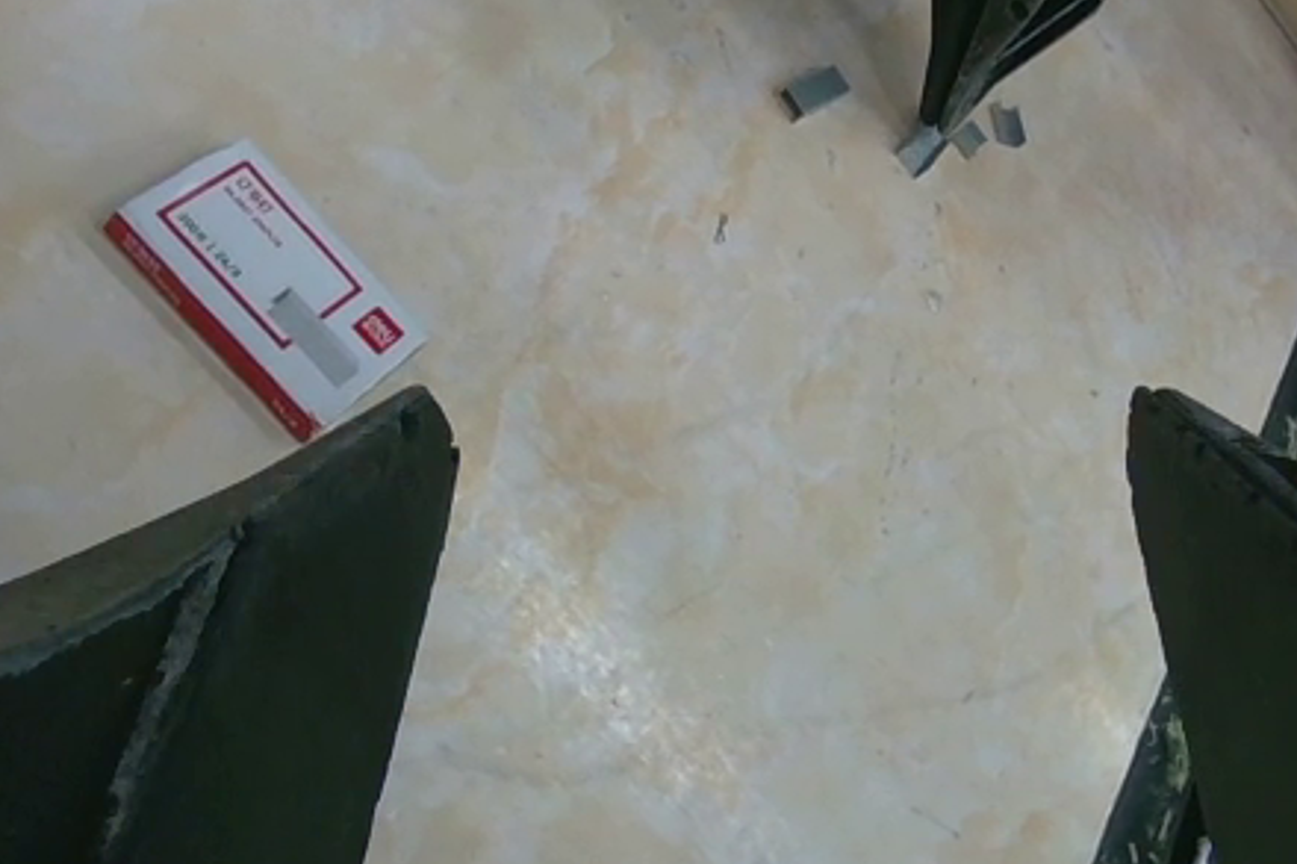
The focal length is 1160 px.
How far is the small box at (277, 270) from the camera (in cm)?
27.3
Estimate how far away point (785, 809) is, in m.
0.32
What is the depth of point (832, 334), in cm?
39.8
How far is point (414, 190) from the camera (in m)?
0.32
